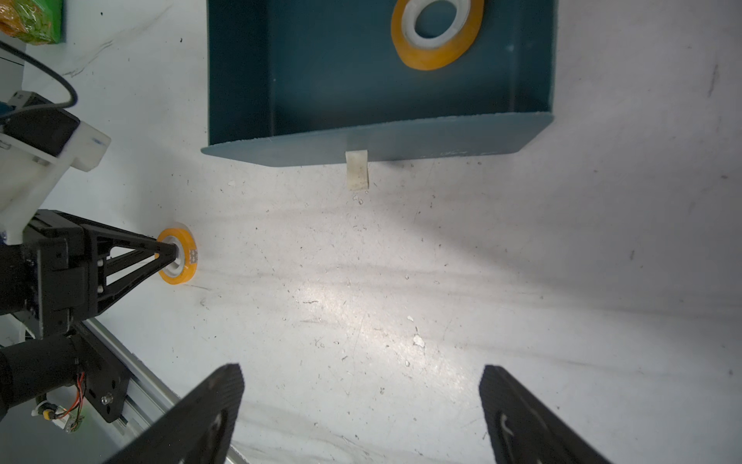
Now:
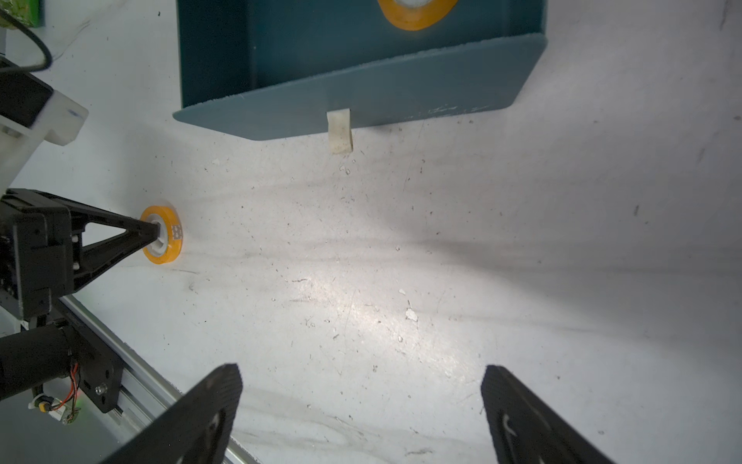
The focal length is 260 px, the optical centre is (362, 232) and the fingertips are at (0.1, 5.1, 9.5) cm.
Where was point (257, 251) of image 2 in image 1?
[270, 272]
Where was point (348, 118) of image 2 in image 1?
[366, 158]
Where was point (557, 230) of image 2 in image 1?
[559, 269]
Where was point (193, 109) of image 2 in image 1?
[221, 146]
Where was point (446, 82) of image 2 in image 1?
[460, 136]
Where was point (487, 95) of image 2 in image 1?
[496, 146]
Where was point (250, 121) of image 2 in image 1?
[272, 155]
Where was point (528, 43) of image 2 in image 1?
[537, 118]
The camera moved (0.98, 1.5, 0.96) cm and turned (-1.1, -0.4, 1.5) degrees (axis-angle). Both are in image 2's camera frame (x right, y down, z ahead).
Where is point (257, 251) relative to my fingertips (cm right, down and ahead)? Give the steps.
In image 1: (270, 272)
Lens distortion: small, but non-square pixels can throw off triangulation
Depth by eye ≈ 21.9 cm
Right of the camera = (x − centre x) × depth ÷ focal length = (257 − 362) × 21.9 ÷ 260 = -8.8 cm
Down from the camera = (y − centre y) × depth ÷ focal length = (251 − 232) × 21.9 ÷ 260 = 1.6 cm
From the fingertips = (right, down, depth) − fingertips = (-8.8, 1.6, 21.9) − (0.1, 5.1, 9.5) = (-8.9, -3.5, 12.4) cm
Between the fingers? no
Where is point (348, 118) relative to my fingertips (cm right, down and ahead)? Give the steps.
In image 1: (366, 158)
Lens distortion: small
Without the rotation = (366, 158) rotated by (1.1, 0.4, -1.5) degrees = (366, 152)
Shift in y = 152 − 118 = 34 px
Pixels from centre = 152 − 232 = -80 px
Depth = (focal length × move down − pixels from centre × move ahead) ÷ shift = (260 × 1.5 − (-80) × 0.96) ÷ 34 = (390 − (-76.8)) ÷ 34 = 466.8 ÷ 34 = 13.7 cm
Right of the camera ≈ -0.8 cm
Down from the camera ≈ -5.6 cm
From the fingertips = (right, down, depth) − fingertips = (-0.8, -5.6, 13.7) − (0.1, 5.1, 9.5) = (-0.9, -10.7, 4.2) cm
Between the fingers? no
